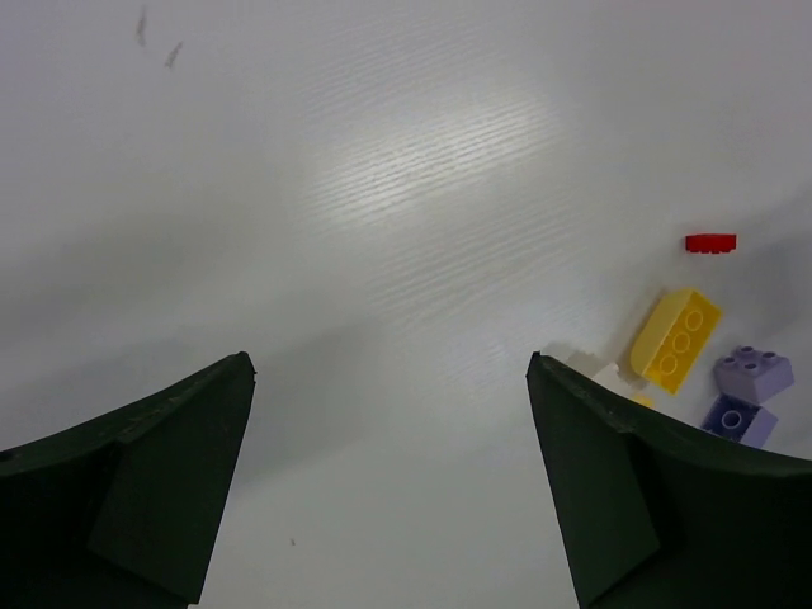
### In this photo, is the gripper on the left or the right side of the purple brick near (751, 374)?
left

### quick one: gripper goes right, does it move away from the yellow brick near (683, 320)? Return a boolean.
false

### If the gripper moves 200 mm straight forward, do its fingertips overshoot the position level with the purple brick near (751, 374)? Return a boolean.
true

